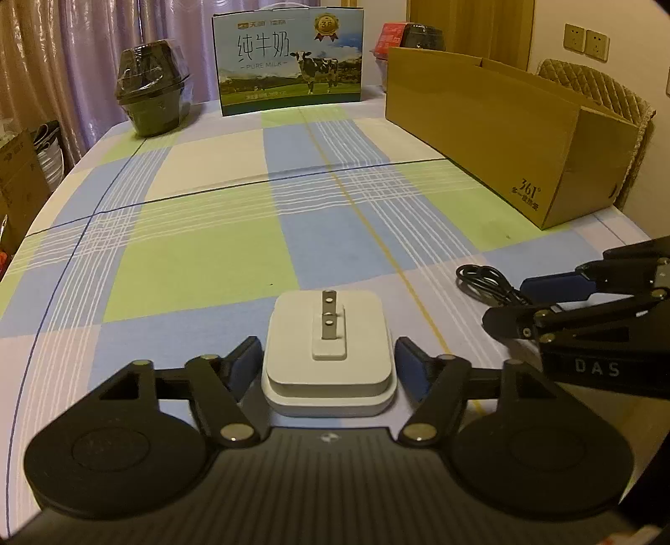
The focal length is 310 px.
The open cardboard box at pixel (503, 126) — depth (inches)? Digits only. 10.3
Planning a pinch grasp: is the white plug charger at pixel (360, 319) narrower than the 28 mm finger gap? no
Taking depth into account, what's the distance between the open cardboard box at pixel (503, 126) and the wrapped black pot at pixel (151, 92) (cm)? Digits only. 50.9
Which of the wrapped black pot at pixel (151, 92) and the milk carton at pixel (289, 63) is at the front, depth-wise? wrapped black pot
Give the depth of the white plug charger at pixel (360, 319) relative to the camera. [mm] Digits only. 144
